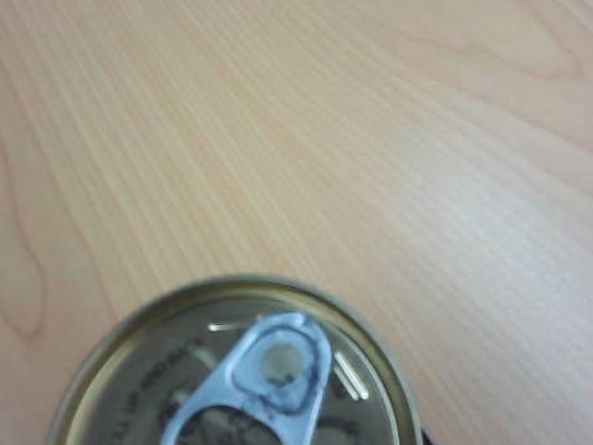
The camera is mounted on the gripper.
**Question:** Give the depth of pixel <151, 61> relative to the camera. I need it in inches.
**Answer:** Roughly 9.6in from the viewpoint.

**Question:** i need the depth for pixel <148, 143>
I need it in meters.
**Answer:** Pixel <148, 143> sits about 0.222m away.

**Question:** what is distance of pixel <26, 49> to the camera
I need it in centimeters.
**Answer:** Depth: 25.2cm.

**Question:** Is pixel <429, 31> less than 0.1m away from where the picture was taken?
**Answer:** no

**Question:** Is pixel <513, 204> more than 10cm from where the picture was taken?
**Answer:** yes

